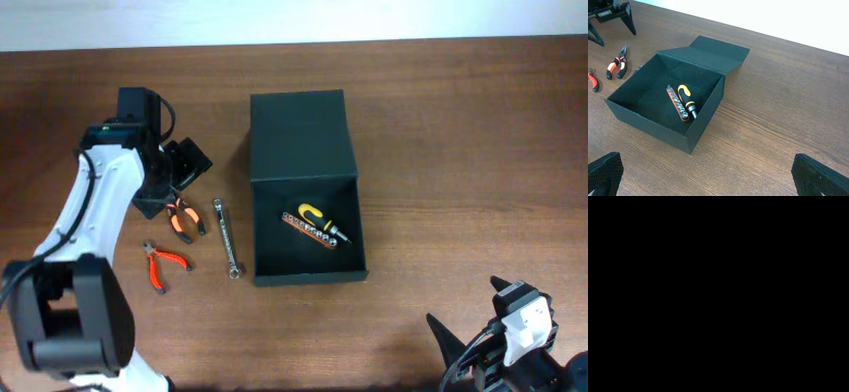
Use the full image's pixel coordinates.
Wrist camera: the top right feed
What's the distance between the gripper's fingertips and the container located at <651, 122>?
10 inches, roughly.
